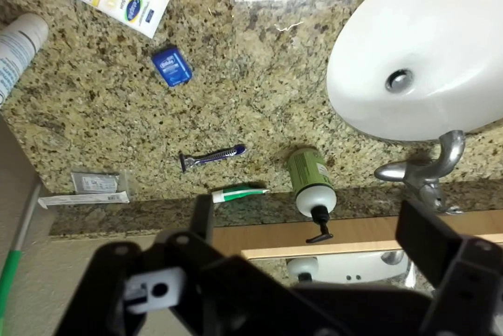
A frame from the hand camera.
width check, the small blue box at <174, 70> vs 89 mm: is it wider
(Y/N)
N

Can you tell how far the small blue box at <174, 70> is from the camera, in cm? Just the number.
50.2

